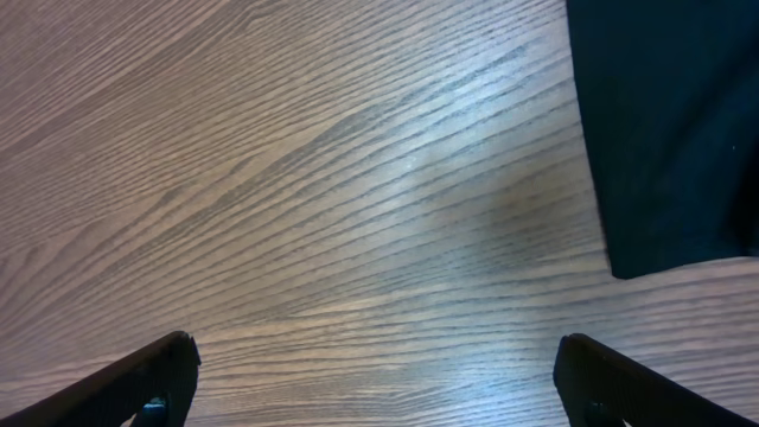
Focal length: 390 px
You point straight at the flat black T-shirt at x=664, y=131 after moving 14.7 cm to the right and 2.8 cm up.
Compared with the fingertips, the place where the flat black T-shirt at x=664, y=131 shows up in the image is higher.
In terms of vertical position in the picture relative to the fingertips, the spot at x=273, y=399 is further down.
